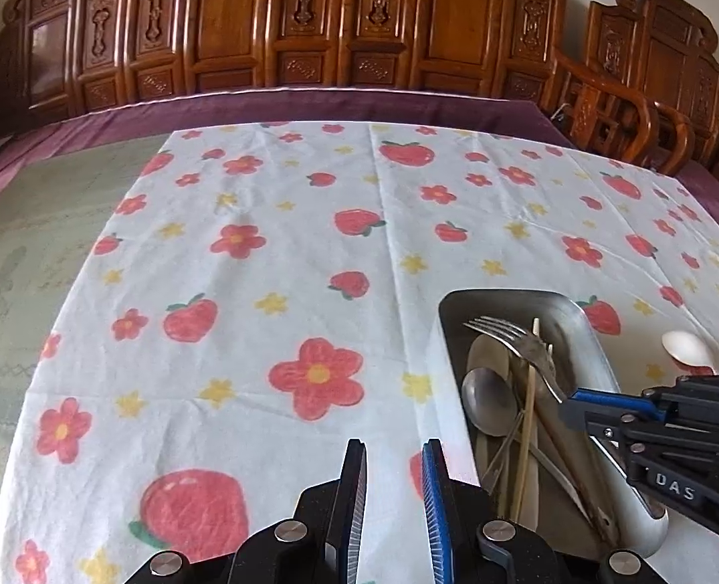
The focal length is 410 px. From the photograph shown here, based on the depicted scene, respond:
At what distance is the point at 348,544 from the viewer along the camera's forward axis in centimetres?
7.5

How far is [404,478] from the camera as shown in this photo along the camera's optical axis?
0.244 meters

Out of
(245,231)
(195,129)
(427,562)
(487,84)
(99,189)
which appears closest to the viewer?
(427,562)

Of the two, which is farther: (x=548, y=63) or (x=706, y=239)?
(x=548, y=63)

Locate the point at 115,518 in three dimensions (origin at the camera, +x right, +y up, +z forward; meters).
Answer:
(-0.167, -0.141, 0.208)

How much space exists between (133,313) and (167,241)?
10.2 cm

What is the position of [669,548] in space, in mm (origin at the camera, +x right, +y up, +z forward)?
(229, -182, 194)

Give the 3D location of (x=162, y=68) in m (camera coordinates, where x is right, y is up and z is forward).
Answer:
(-0.643, 0.743, 1.086)

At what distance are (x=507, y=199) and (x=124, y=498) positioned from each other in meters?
0.516

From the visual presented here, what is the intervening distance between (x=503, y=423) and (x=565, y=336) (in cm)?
9.9

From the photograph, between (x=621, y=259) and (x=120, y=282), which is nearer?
(x=120, y=282)

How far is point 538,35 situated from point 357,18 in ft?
1.877

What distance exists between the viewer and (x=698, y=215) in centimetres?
58.6

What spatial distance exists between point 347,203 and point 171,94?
1.064 m

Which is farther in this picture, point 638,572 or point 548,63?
point 548,63

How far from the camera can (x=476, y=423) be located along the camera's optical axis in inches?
10.09

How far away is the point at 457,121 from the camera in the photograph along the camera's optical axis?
977 millimetres

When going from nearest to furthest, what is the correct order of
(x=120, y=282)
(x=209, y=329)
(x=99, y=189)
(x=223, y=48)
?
1. (x=209, y=329)
2. (x=120, y=282)
3. (x=99, y=189)
4. (x=223, y=48)

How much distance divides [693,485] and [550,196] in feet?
1.603

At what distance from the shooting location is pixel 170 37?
103.3 centimetres

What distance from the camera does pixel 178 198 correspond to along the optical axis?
467 millimetres

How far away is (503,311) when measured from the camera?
301 millimetres

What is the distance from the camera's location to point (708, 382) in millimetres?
165
